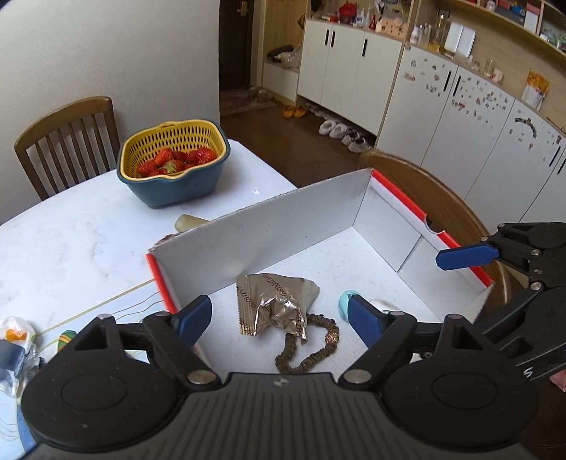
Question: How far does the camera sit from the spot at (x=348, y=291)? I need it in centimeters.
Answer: 30.6 cm

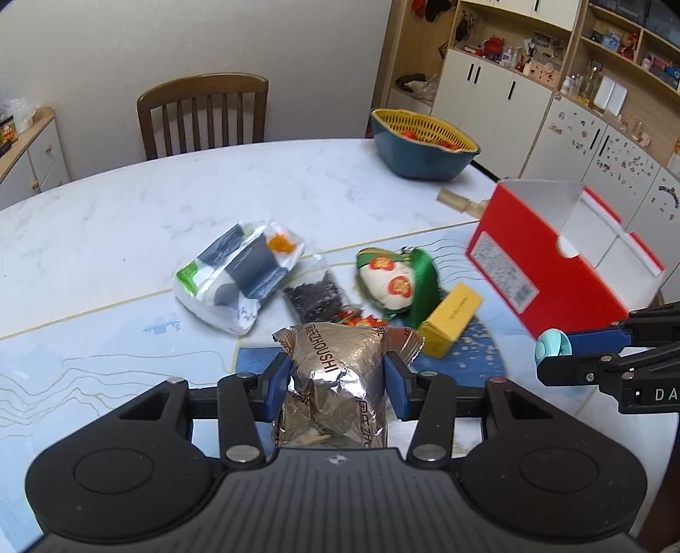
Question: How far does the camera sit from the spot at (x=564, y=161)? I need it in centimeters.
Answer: 152.7 cm

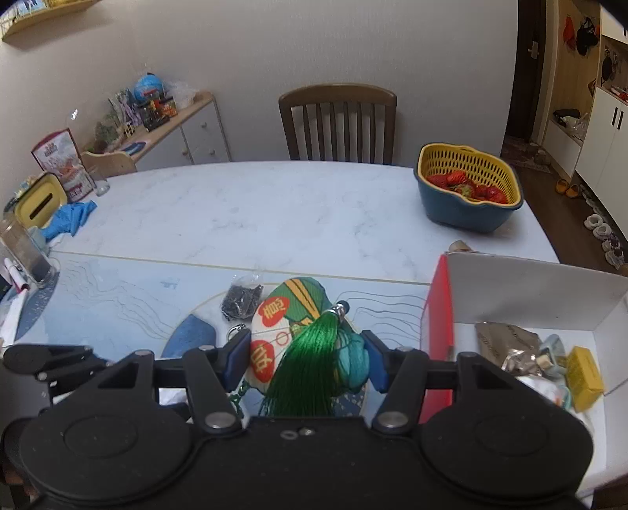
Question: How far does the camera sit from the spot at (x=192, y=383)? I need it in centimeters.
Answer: 7.1 cm

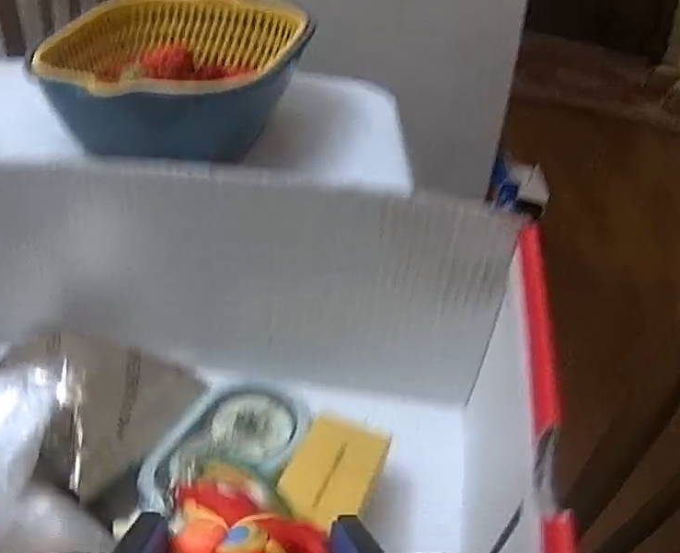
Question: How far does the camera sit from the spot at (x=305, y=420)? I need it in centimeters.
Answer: 28.3 cm

